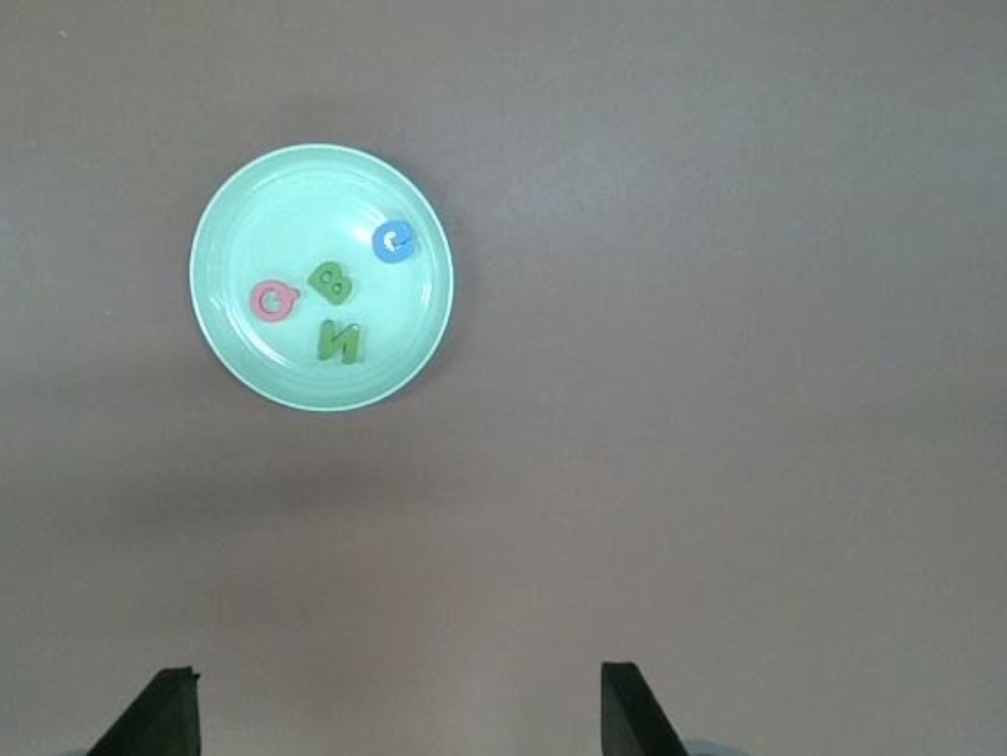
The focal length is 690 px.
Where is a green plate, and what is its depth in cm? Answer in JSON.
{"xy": [321, 264], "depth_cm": 53.4}
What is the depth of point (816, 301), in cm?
55.3
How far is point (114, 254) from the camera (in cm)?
53.1
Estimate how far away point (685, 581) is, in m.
0.610
